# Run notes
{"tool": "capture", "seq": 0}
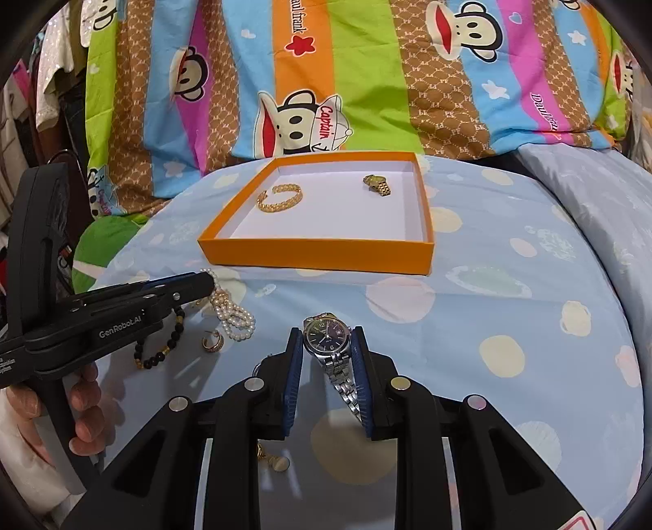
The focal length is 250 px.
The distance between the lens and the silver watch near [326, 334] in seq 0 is 12.2 cm.
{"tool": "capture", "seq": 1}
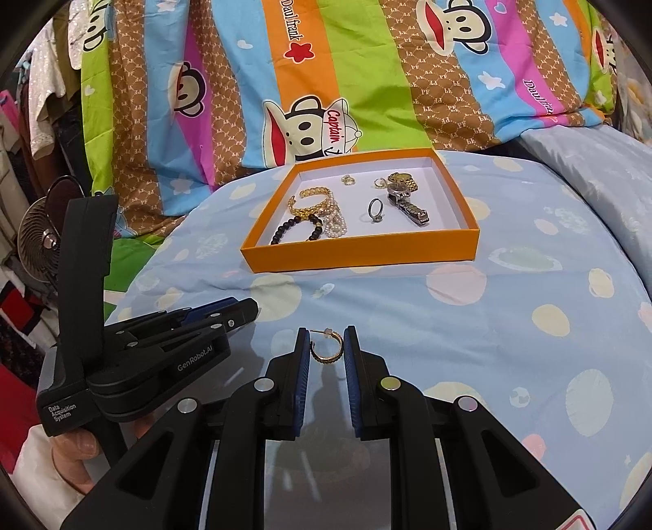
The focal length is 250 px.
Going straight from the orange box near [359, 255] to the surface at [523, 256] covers 15.0 cm.
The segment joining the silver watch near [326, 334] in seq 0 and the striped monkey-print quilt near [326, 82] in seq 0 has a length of 52.8 cm.
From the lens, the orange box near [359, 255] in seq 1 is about 20.5 cm away.
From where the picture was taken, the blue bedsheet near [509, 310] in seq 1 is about 14.6 cm away.
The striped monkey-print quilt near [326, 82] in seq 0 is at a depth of 42.1 cm.
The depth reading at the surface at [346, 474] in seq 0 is 10.0 cm.
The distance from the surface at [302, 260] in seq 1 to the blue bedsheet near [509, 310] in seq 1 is 17.4 cm.
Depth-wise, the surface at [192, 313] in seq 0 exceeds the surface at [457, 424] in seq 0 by 13.6 cm.
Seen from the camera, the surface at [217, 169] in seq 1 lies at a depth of 56.2 cm.
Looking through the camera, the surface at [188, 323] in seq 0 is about 19.2 cm away.
